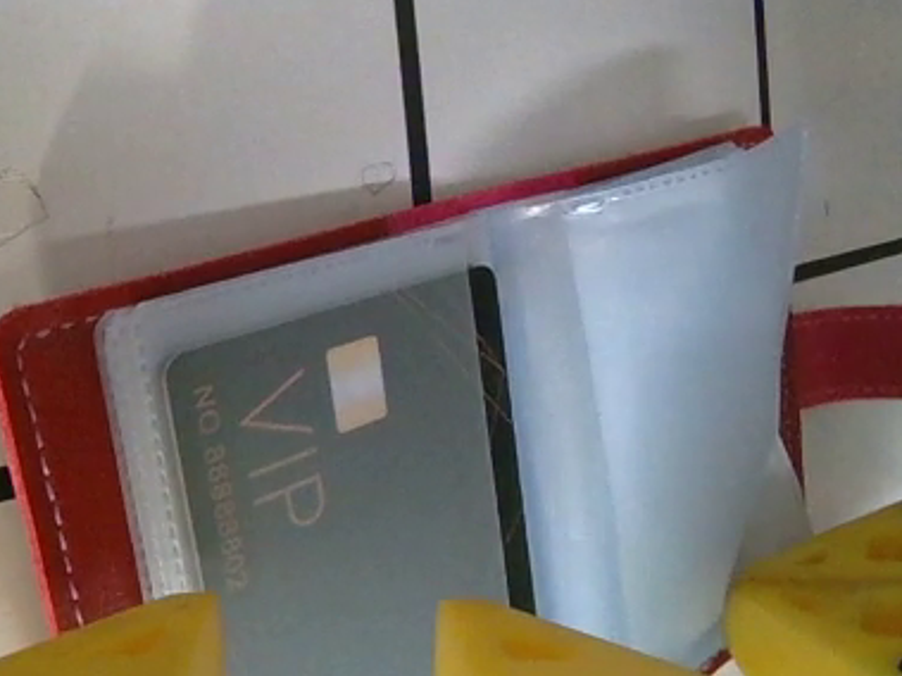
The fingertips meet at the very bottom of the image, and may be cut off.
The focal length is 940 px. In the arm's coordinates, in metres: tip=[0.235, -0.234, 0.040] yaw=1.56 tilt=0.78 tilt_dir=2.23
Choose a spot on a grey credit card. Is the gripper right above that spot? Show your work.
Grey credit card: pixel (346, 432)
Where the gripper would land: (215, 590)
Error right in the image ~ 0.019 m
Error up in the image ~ 0.016 m
Image right, in the arm's axes = (cos(yaw), sin(yaw)) = (cos(1.56), sin(1.56)) = (0.011, 1.000)
Image up, in the arm's axes = (-sin(yaw), cos(yaw)) = (-1.000, 0.011)
Move = error right * image right + error up * image up = 0.019 * (0.011, 1.000) + 0.016 * (-1.000, 0.011) = (-0.016, 0.019) m
New position = tip + move = (0.235, -0.234) + (-0.016, 0.019) = (0.219, -0.215) m
Length of the move = sqrt((-0.016)**2 + 0.019**2) = 0.025 m
Lined up (within 0.02 m)? 0.025 >= 0.02, so no
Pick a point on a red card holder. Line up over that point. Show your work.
Red card holder: pixel (857, 353)
Where the gripper would land: (215, 590)
Error right in the image ~ 0.143 m
Error up in the image ~ 0.022 m
Image right, in the arm's axes = (cos(yaw), sin(yaw)) = (cos(1.56), sin(1.56)) = (0.011, 1.000)
Image up, in the arm's axes = (-sin(yaw), cos(yaw)) = (-1.000, 0.011)
Move = error right * image right + error up * image up = 0.143 * (0.011, 1.000) + 0.022 * (-1.000, 0.011) = (-0.020, 0.143) m
New position = tip + move = (0.235, -0.234) + (-0.020, 0.143) = (0.215, -0.091) m
Length of the move = sqrt((-0.020)**2 + 0.143**2) = 0.144 m
Lined up before moving (within 0.02 m)? 0.144 >= 0.02, so no
